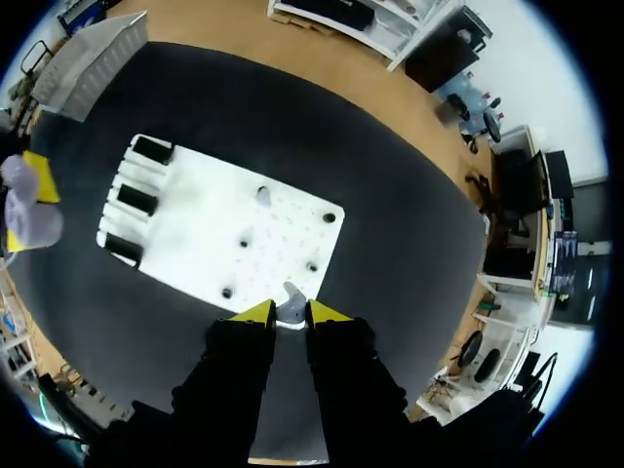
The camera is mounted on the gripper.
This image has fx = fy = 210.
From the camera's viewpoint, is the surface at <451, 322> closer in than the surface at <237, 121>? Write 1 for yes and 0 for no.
0

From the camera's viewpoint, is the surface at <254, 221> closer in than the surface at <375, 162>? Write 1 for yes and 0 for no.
1

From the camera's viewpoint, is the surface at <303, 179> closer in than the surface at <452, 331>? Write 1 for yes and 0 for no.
1

